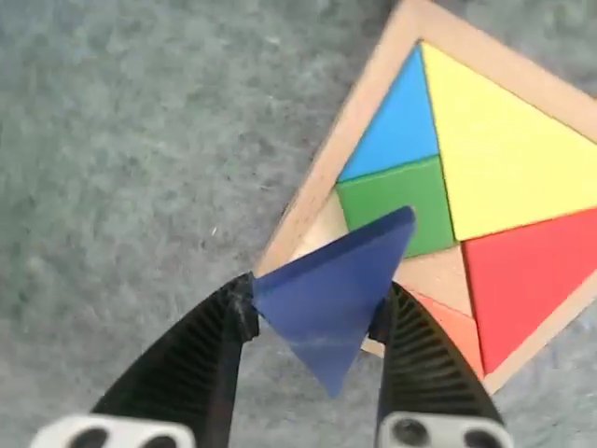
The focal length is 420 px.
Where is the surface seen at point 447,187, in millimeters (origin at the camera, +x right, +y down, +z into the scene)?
(54, -11, 150)

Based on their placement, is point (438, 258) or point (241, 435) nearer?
point (438, 258)

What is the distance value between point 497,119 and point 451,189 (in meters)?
0.03

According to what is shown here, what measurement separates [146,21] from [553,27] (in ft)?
0.43

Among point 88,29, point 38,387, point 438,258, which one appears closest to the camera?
point 88,29

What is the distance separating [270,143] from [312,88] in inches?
0.95

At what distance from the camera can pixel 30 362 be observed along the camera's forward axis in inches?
7.79

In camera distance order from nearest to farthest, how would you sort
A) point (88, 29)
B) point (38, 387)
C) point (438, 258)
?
point (88, 29), point (438, 258), point (38, 387)

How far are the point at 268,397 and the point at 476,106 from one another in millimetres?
167

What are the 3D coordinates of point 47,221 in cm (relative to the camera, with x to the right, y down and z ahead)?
(-9.5, 0.1, 16.4)

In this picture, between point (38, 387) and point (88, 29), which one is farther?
point (38, 387)

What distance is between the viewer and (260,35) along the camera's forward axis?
0.445ft

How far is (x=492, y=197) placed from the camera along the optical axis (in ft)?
0.50

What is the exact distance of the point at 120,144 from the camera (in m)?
0.15

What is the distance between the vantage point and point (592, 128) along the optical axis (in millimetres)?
143

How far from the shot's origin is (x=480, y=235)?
159mm

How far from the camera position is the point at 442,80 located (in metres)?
0.13

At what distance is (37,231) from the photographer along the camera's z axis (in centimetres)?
16.6

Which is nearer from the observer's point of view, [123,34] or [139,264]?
[123,34]

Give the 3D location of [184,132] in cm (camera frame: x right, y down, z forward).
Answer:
(-3.9, -3.1, 15.0)

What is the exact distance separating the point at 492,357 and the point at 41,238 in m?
0.19

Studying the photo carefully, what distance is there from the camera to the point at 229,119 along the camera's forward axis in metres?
0.15

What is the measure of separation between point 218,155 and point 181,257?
4.8cm
